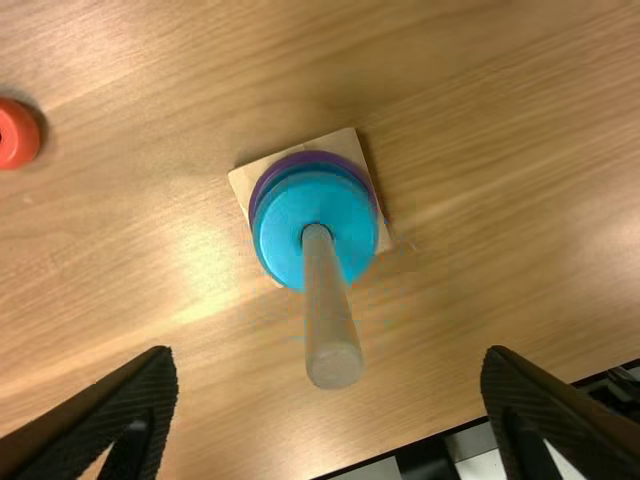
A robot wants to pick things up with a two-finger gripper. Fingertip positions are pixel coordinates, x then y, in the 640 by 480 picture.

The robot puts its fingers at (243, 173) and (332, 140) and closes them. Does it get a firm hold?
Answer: No

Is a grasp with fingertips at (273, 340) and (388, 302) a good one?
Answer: Yes

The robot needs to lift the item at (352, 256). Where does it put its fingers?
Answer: [[264, 296], [381, 279]]

